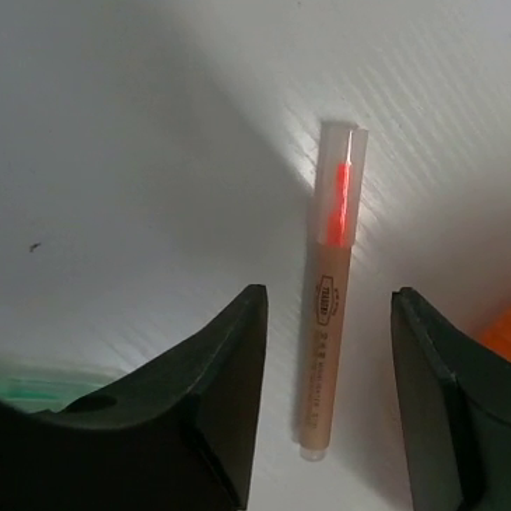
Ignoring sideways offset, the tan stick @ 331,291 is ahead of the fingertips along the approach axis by 2.2 centimeters.
